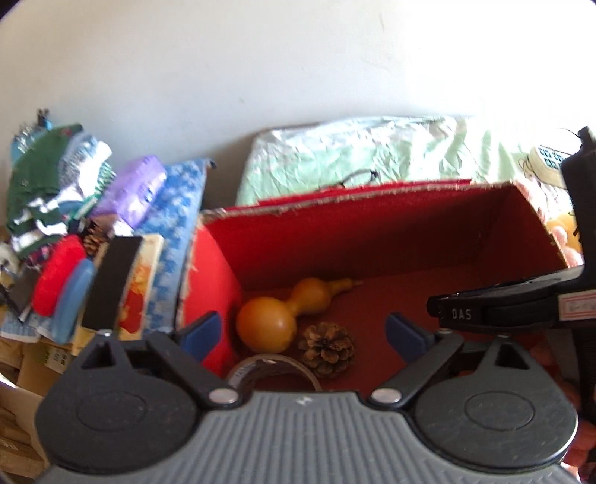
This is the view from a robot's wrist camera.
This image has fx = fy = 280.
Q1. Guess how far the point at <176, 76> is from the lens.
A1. About 0.463 meters

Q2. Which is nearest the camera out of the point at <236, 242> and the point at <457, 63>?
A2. The point at <236, 242>

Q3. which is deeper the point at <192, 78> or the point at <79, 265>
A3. The point at <192, 78>

